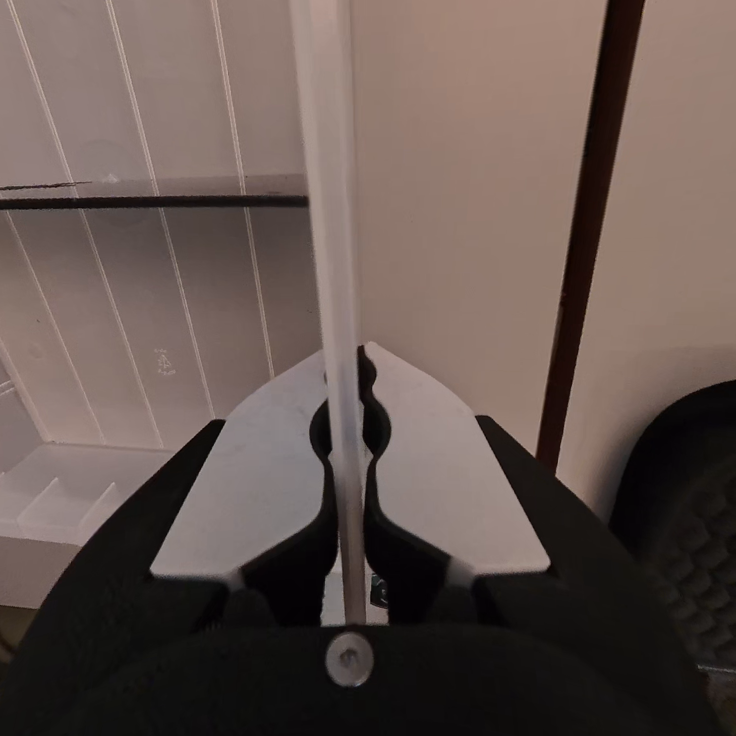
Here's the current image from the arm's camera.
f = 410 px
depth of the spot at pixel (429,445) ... 3.5 inches
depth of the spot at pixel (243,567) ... 2.5 inches
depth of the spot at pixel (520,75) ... 5.0 inches
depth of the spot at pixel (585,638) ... 2.2 inches
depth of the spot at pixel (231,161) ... 5.8 inches
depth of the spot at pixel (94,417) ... 8.5 inches
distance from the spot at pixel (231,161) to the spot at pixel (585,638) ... 6.5 inches
